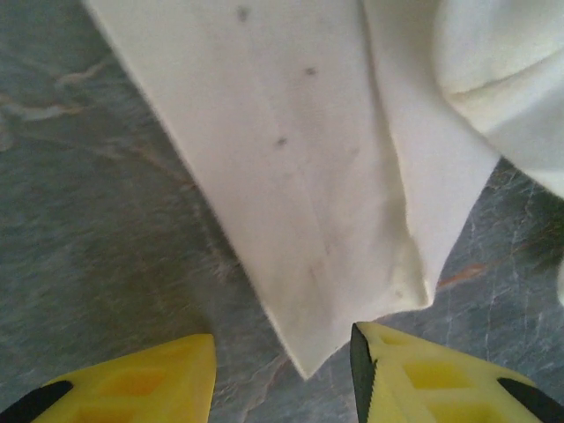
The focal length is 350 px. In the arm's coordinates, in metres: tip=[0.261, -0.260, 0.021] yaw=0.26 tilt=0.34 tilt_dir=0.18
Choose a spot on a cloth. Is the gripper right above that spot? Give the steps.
Cloth: at (306, 115)
Going straight down, the gripper lands at: (276, 328)
Gap right in the picture ≈ 0.008 m
Gap up in the picture ≈ 0.058 m
Picture right, in the arm's axes = (cos(yaw), sin(yaw)) = (cos(0.26), sin(0.26)) = (0.966, 0.257)
Picture up, in the arm's axes = (-sin(yaw), cos(yaw)) = (-0.257, 0.966)
Move = gap right × picture right + gap up × picture up = 0.008 × (0.966, 0.257) + 0.058 × (-0.257, 0.966) = (-0.007, 0.058) m
Goal = tip + move = (0.261, -0.260) + (-0.007, 0.058) = (0.254, -0.202) m
Length of the move = √((-0.007)² + 0.058²) = 0.058 m
Lined up (within 0.02 m)? 0.058 ≥ 0.02, so no
